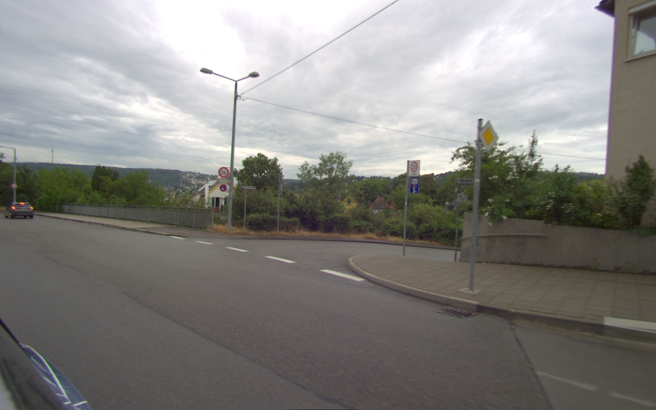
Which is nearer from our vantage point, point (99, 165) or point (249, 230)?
point (249, 230)

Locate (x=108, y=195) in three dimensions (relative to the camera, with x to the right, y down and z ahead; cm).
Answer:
(-2842, -111, 4508)

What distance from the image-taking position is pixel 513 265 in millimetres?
8931

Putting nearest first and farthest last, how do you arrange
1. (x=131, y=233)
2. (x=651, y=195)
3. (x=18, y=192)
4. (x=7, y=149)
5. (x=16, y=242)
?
1. (x=651, y=195)
2. (x=16, y=242)
3. (x=131, y=233)
4. (x=7, y=149)
5. (x=18, y=192)

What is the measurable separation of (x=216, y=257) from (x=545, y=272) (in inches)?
346

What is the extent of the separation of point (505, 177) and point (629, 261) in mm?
3866

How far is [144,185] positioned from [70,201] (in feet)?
28.1

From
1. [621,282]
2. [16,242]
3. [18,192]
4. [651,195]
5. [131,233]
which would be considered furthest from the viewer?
[18,192]

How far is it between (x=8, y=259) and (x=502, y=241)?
14.1m

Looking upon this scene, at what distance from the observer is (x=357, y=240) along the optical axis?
21.4 metres

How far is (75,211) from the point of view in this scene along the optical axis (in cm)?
3827

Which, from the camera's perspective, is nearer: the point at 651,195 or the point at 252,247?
the point at 651,195

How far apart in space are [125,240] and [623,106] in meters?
18.6

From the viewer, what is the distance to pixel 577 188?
28.5 ft

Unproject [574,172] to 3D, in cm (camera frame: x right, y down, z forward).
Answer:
(641, -78, 869)

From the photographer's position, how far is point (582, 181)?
28.4 feet

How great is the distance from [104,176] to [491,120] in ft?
180

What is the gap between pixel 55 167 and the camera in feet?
210

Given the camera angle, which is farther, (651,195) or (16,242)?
(16,242)

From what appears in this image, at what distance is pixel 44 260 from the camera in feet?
31.5

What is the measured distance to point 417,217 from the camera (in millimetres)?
26357

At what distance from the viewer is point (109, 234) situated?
18.2 metres

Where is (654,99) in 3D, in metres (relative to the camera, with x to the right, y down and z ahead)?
(8.51, -2.61, 8.76)
